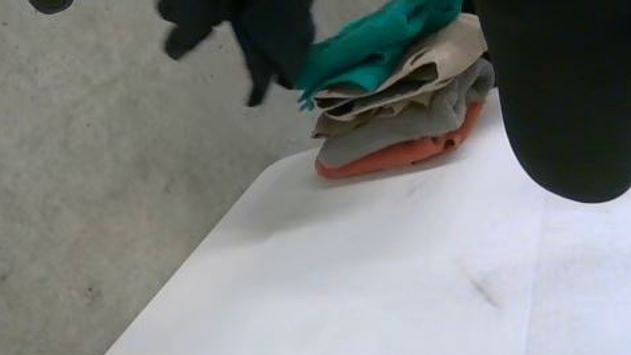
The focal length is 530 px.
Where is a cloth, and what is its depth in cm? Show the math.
Pixel: (362, 56)
Edge pixels: (365, 17), (396, 67)
Size in the image = sqrt((396 - 365)^2 + (67 - 17)^2) = 59 px
Real size: about 7.0 cm
Depth = focal length * real size / size in the image = 530 * 7.0 / 59 = 62.9 cm
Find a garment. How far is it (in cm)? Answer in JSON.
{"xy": [432, 120], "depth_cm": 59.5}
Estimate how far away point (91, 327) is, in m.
0.698
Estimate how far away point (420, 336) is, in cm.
40.8
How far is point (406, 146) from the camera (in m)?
0.648
